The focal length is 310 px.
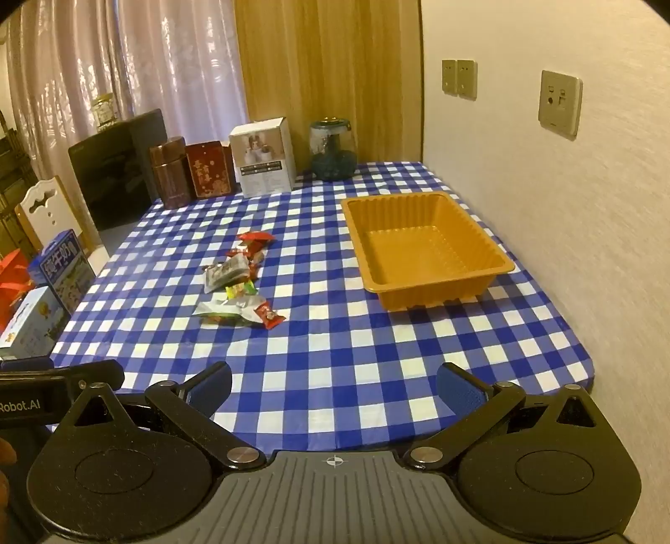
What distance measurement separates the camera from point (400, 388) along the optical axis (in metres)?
0.336

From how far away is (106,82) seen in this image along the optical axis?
1.153 metres

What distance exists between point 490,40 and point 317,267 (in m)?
0.554

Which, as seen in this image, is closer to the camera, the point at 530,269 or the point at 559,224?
the point at 559,224

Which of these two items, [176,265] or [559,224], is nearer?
[559,224]

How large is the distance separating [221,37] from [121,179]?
98.5 centimetres

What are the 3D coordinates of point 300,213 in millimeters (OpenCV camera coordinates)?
(-72, -168, 692)

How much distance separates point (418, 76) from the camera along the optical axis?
2.430ft

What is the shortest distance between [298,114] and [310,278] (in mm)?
563

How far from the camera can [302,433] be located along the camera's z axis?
0.996 feet

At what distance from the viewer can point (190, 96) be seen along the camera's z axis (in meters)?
1.385

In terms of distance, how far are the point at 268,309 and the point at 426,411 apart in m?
0.249

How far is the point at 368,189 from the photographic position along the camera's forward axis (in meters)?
0.766

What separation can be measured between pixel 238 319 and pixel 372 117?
71.0 cm

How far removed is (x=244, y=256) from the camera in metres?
0.526

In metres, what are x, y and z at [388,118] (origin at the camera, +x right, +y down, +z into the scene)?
(0.169, -0.505, 0.824)

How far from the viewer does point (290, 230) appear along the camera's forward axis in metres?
0.638

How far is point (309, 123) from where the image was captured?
81.5cm

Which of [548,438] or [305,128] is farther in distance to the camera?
[305,128]

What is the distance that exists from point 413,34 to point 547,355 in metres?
0.875

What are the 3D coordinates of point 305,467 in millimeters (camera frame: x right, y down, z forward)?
(-5, 35, 54)

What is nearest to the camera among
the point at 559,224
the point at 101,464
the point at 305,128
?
the point at 101,464

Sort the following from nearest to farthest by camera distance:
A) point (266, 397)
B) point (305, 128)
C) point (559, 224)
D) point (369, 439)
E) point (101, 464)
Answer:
point (101, 464) < point (369, 439) < point (266, 397) < point (559, 224) < point (305, 128)
